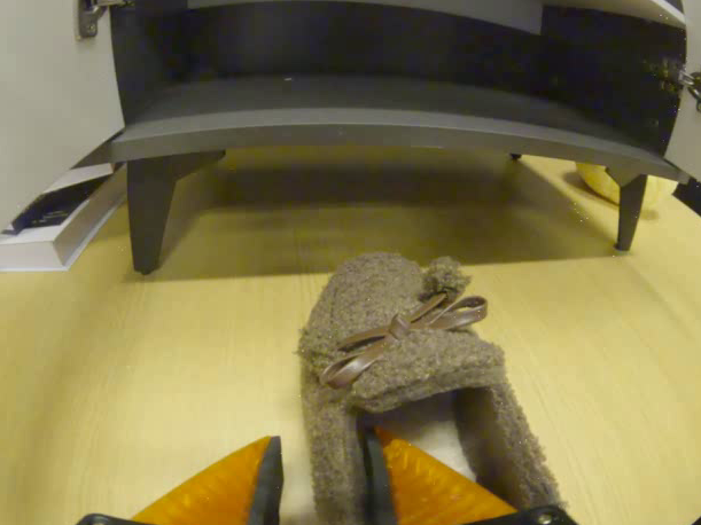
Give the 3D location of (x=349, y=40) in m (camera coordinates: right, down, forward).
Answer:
(0.007, -0.289, 0.350)

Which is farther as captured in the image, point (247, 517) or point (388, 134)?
point (388, 134)

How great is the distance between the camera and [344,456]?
12.2cm

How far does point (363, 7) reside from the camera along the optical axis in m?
0.322

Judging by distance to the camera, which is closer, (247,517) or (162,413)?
(247,517)

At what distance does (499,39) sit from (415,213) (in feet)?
1.013

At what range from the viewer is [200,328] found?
0.222 metres

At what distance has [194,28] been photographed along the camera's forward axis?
0.300 metres

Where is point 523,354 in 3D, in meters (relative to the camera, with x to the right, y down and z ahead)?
(0.116, 0.068, 0.217)

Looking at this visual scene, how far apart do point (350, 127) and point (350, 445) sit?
0.177m

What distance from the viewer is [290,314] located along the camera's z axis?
238mm

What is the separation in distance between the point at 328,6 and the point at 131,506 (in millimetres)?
514

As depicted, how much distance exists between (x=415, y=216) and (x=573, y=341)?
19.0cm

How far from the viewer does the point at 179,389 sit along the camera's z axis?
0.184 meters

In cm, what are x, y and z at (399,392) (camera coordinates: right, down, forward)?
(1.9, 5.4, 12.6)

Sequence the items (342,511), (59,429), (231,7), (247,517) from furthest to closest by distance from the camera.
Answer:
1. (231,7)
2. (59,429)
3. (342,511)
4. (247,517)

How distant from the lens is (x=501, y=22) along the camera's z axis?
1.142ft

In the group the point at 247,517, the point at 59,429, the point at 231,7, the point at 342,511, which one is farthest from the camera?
the point at 231,7

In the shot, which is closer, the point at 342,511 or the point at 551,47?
the point at 342,511

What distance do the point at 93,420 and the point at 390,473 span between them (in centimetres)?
17.4

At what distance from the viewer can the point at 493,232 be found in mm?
329

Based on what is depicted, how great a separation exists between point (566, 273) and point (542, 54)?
35.2 cm

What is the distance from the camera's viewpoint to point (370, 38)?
1.155ft
